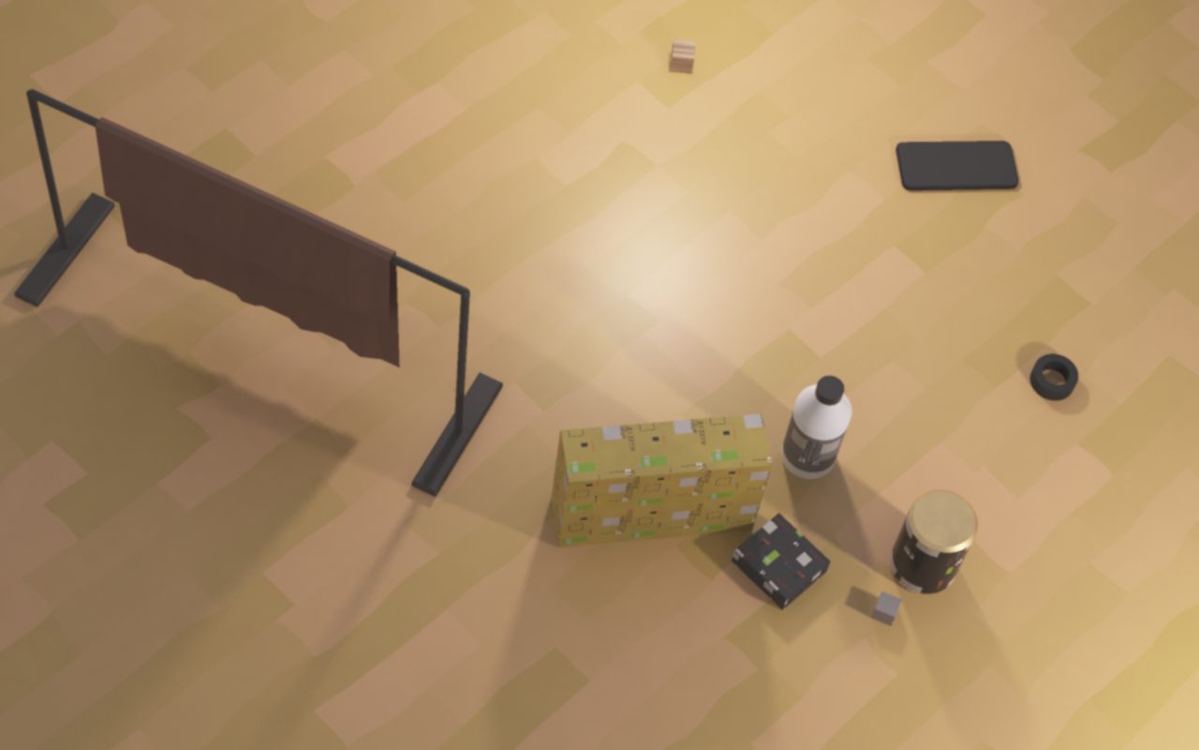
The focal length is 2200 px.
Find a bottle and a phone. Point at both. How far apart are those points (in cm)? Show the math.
Bottle: pixel (817, 428), depth ≈ 236.0 cm
Phone: pixel (956, 165), depth ≈ 268.4 cm
Gap in the image plane ≈ 37.3 cm
Depth gap = 268.4 - 236.0 = 32.4 cm
Total distance = √(gap in the image plane² + depth gap²) = √(37.3² + 32.4²) = 49.4 cm
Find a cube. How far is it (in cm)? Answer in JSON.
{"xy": [886, 608], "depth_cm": 234.8}
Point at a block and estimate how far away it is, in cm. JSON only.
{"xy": [682, 55], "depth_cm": 271.3}
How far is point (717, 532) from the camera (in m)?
2.401
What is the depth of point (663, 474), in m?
2.268
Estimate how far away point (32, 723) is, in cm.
222.8
